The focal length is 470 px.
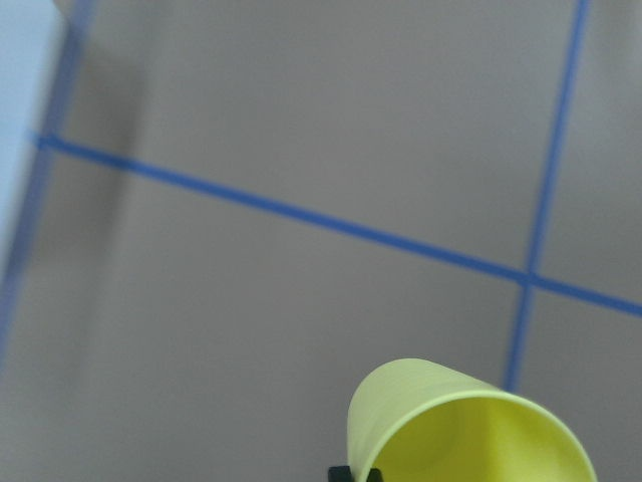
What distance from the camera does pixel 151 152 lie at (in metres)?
0.373

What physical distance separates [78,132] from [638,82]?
1.551 ft

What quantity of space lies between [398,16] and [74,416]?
1.353 feet

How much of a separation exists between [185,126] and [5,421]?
0.870 ft

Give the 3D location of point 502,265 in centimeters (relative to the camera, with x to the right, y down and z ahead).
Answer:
(14.9, 1.8, 38.6)

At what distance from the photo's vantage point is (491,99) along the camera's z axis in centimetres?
39.4

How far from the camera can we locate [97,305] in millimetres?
363

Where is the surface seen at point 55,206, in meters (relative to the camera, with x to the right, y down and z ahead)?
(-0.208, -0.029, 0.365)

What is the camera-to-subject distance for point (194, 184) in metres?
0.373

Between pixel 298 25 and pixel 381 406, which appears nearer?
pixel 381 406

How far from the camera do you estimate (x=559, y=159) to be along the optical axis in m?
0.395

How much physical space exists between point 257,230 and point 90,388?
0.577 ft

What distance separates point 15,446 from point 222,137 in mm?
285

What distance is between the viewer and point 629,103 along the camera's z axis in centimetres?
40.2

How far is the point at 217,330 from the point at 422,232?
0.183 meters

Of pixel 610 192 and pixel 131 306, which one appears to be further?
pixel 610 192

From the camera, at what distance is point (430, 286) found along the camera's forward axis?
381 mm

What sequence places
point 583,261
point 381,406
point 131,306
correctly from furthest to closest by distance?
point 583,261, point 131,306, point 381,406

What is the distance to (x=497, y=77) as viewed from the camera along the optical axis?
1.298 ft

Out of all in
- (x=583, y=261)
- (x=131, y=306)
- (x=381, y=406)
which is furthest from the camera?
(x=583, y=261)

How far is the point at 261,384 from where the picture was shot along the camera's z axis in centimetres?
36.7

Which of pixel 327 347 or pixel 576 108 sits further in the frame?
pixel 576 108

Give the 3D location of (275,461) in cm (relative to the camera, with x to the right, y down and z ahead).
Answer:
(-3.6, 17.0, 36.4)
